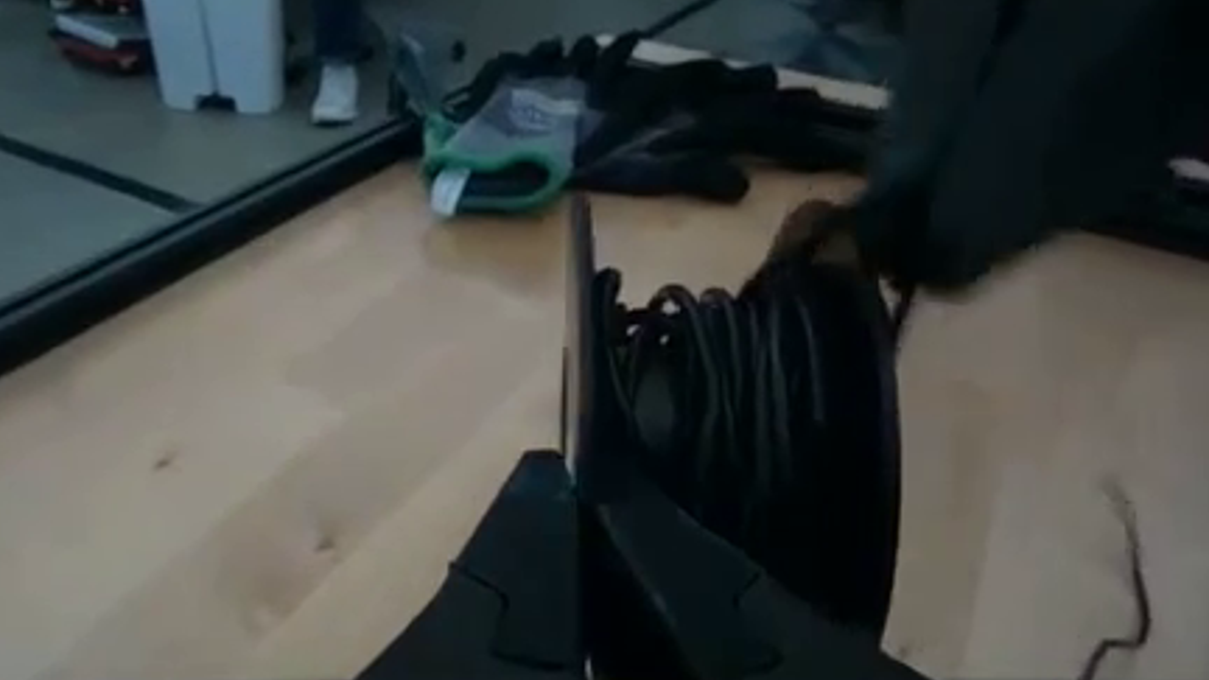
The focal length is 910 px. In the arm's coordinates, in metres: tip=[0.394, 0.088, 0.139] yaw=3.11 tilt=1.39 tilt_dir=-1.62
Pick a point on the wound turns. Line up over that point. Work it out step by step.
Wound turns: pixel (768, 407)
Going straight down, the gripper lands: below the image
Offset right in the image ≈ 0.025 m
Offset up in the image ≈ 0.018 m
Image right, in the arm's axes = (cos(yaw), sin(yaw)) = (cos(3.11), sin(3.11)) = (-1.000, 0.032)
Image up, in the arm's axes = (-sin(yaw), cos(yaw)) = (-0.032, -1.000)
Move = offset right * image right + offset up * image up = 0.025 * (-1.000, 0.032) + 0.018 * (-0.032, -1.000) = (-0.026, -0.017) m
Goal = tip + move = (0.394, 0.088) + (-0.026, -0.017) = (0.368, 0.071) m
Length of the move = sqrt((-0.026)^2 + (-0.017)^2) = 0.031 m
Already lined up (within 0.02 m)? 0.031 >= 0.02, so no
